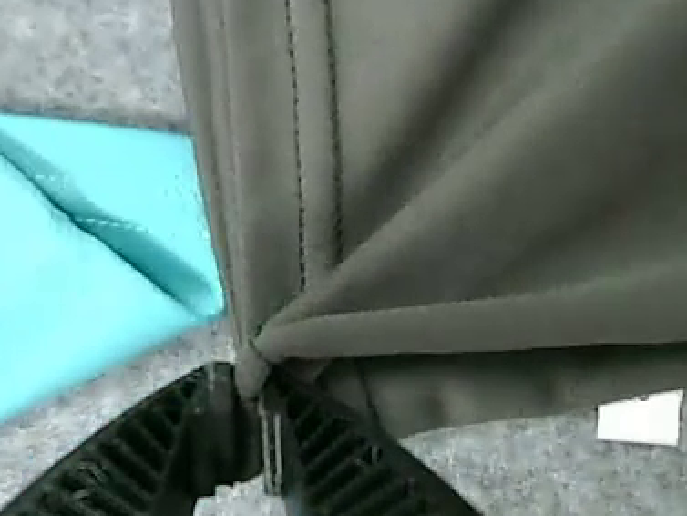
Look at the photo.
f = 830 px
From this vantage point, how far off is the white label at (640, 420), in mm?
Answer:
150 mm.
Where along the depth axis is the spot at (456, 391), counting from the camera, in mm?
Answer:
The depth is 143 mm.
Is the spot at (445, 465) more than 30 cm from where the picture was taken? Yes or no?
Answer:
No.
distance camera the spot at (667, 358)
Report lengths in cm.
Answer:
Roughly 14.3 cm.
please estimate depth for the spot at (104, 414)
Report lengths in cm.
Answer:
It's 14.9 cm away.
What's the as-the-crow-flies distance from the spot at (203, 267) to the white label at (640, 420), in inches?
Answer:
roughly 3.2 in
